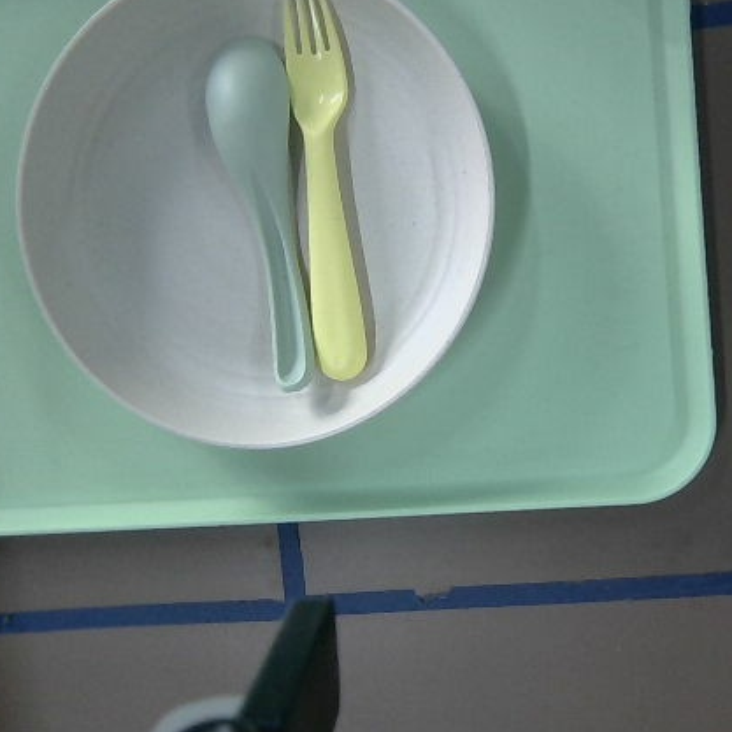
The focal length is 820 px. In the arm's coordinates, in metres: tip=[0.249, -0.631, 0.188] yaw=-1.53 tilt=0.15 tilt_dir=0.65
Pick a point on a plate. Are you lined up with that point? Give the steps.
Plate: pixel (137, 232)
Where the gripper would land: (558, 475)
Error right in the picture ≈ -0.180 m
Error up in the picture ≈ 0.107 m
Picture right, in the arm's axes = (cos(yaw), sin(yaw)) = (cos(-1.53), sin(-1.53)) = (0.041, -0.999)
Picture up, in the arm's axes = (-sin(yaw), cos(yaw)) = (0.999, 0.041)
Move = error right × picture right + error up × picture up = -0.180 × (0.041, -0.999) + 0.107 × (0.999, 0.041) = (0.100, 0.184) m
Target = tip + move = (0.249, -0.631) + (0.100, 0.184) = (0.349, -0.447) m
Distance to move = √(0.100² + 0.184²) = 0.209 m
Lined up (within 0.02 m)? 0.209 ≥ 0.02, so no
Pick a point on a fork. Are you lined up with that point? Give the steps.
Fork: pixel (316, 74)
Where the gripper would land: (558, 475)
Error right in the picture ≈ -0.096 m
Error up in the picture ≈ 0.169 m
Picture right, in the arm's axes = (cos(yaw), sin(yaw)) = (cos(-1.53), sin(-1.53)) = (0.041, -0.999)
Picture up, in the arm's axes = (-sin(yaw), cos(yaw)) = (0.999, 0.041)
Move = error right × picture right + error up × picture up = -0.096 × (0.041, -0.999) + 0.169 × (0.999, 0.041) = (0.165, 0.103) m
Target = tip + move = (0.249, -0.631) + (0.165, 0.103) = (0.414, -0.528) m
Distance to move = √(0.165² + 0.103²) = 0.195 m
Lined up (within 0.02 m)? 0.195 ≥ 0.02, so no
